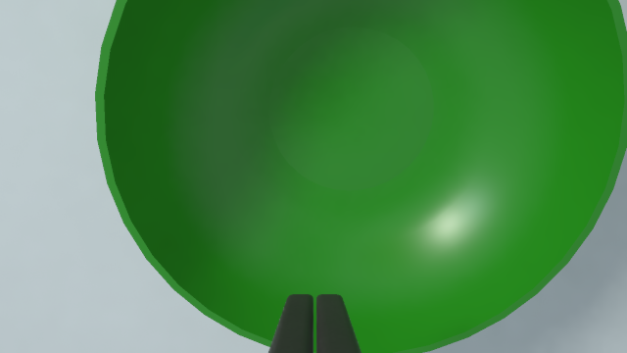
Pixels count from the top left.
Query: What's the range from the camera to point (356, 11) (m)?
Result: 0.201 meters
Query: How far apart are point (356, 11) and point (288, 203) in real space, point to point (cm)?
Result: 9.1 centimeters
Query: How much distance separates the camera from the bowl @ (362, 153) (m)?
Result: 0.222 meters
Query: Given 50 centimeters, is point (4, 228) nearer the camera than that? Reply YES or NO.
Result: YES
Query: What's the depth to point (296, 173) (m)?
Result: 0.225 meters
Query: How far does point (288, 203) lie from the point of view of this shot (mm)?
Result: 227 millimeters
